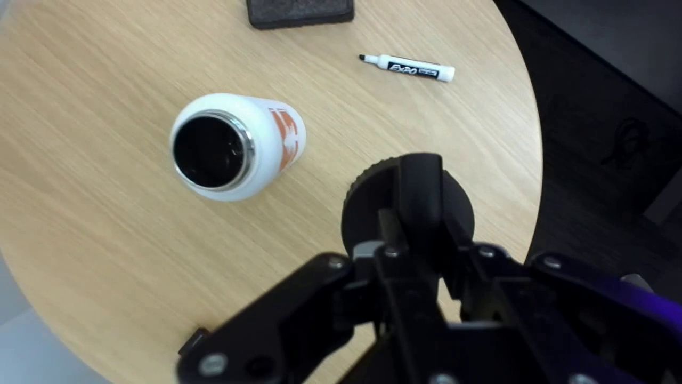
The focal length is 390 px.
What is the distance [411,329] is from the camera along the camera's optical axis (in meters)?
0.085

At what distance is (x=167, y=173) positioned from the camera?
53.1cm

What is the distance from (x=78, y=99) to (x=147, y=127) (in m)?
0.096

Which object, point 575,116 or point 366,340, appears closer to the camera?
point 366,340

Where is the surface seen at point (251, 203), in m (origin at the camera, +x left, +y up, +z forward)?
(0.128, -0.014, 0.536)

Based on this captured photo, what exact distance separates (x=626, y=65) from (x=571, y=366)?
54.3cm

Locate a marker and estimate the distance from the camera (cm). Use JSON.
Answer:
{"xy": [413, 68], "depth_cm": 48.0}

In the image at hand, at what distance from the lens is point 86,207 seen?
1.783 ft

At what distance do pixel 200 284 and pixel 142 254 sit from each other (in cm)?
9.2

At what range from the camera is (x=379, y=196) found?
0.190 meters

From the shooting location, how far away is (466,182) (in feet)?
1.713

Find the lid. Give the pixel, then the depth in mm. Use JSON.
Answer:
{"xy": [367, 207], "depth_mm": 194}

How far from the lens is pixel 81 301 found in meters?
0.572

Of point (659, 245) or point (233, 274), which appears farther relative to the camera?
point (659, 245)

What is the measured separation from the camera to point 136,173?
1.746ft

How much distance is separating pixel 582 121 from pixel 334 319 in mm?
1384

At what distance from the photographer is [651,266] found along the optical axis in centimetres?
134.5

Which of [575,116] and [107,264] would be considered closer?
[107,264]

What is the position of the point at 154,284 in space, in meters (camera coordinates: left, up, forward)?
(0.274, -0.132, 0.564)

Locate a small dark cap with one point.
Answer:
[193, 341]
